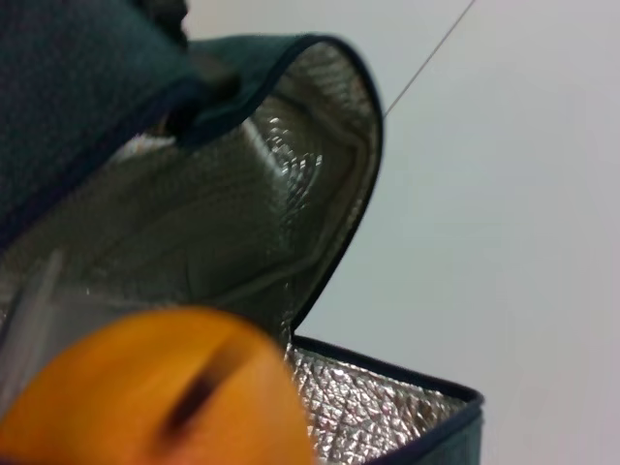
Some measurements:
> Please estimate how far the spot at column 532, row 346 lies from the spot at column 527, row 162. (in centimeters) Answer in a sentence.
In the real scene, the spot at column 532, row 346 and the spot at column 527, row 162 are separated by 12.5 cm, point to point.
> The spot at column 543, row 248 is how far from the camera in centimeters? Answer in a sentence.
The distance between the camera and the spot at column 543, row 248 comes out to 37.8 cm.
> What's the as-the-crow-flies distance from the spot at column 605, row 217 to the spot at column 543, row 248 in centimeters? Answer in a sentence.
As the crow flies, the spot at column 605, row 217 to the spot at column 543, row 248 is 4.0 cm.
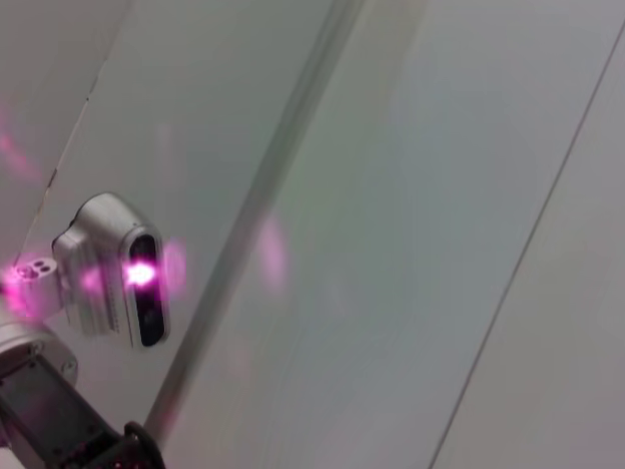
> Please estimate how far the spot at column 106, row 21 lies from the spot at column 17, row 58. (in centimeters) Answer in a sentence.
In the real scene, the spot at column 106, row 21 and the spot at column 17, row 58 are separated by 17.4 cm, point to point.
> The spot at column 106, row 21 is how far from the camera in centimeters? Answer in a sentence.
The distance between the camera and the spot at column 106, row 21 comes out to 113.3 cm.
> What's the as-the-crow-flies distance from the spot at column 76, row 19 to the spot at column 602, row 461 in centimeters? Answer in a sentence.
As the crow flies, the spot at column 76, row 19 to the spot at column 602, row 461 is 111.5 cm.
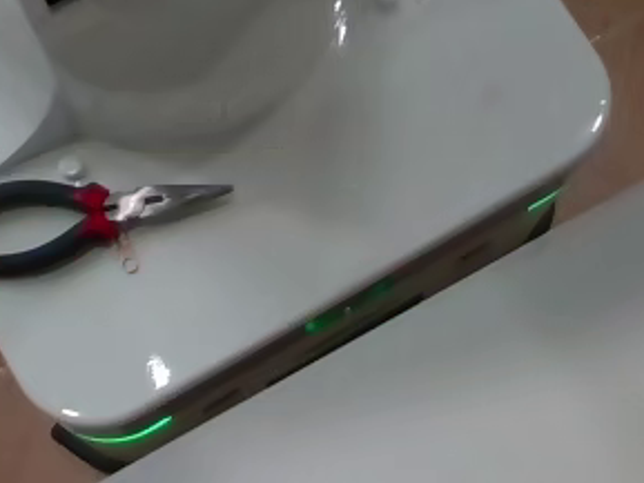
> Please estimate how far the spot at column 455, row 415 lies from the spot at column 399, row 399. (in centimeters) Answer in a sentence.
In the real scene, the spot at column 455, row 415 and the spot at column 399, row 399 are separated by 1.1 cm, point to point.
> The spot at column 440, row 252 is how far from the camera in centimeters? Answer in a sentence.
The distance between the camera and the spot at column 440, row 252 comes out to 80.0 cm.
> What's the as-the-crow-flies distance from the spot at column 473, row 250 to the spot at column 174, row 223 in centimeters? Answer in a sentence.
As the crow flies, the spot at column 473, row 250 to the spot at column 174, row 223 is 18.7 cm.
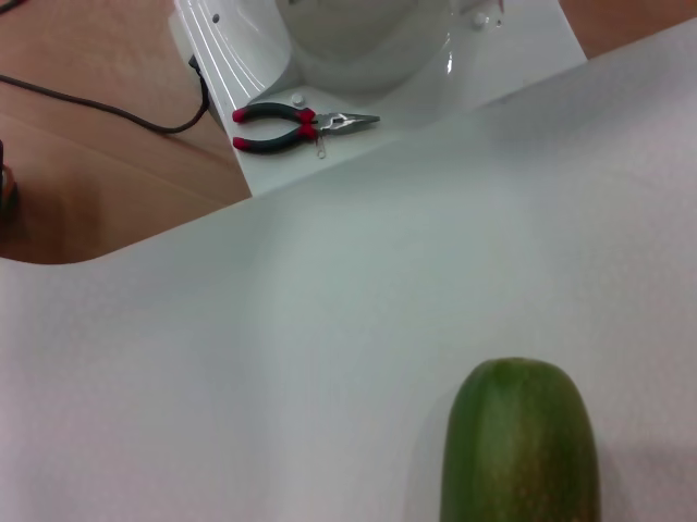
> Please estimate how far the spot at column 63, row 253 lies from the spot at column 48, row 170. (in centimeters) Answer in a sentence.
In the real scene, the spot at column 63, row 253 and the spot at column 48, row 170 are separated by 13.1 cm, point to point.
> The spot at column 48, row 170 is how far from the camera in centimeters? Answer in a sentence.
The distance between the camera and the spot at column 48, row 170 comes out to 100.4 cm.
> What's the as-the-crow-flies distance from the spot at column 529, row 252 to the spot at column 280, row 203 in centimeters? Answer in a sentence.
As the crow flies, the spot at column 529, row 252 to the spot at column 280, row 203 is 8.1 cm.
